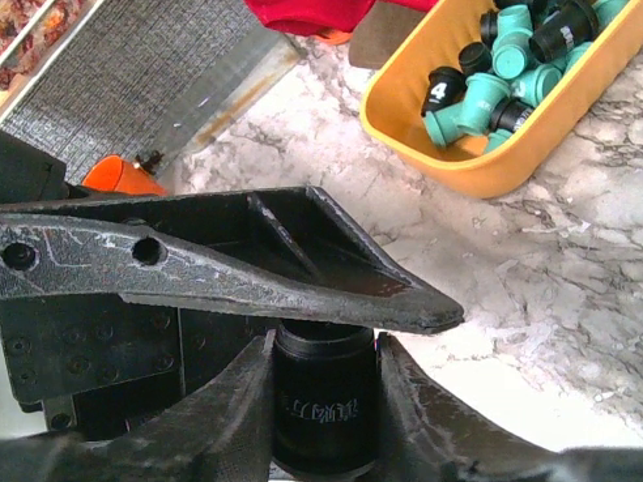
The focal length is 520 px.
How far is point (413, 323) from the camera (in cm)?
13.1
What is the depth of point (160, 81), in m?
0.71
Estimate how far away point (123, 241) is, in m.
0.12
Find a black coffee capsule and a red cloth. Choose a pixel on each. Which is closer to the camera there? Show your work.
Black coffee capsule: at (446, 81), depth: about 44.6 cm
Red cloth: at (298, 3), depth: about 55.2 cm
Depths: 44.6 < 55.2
Answer: black coffee capsule
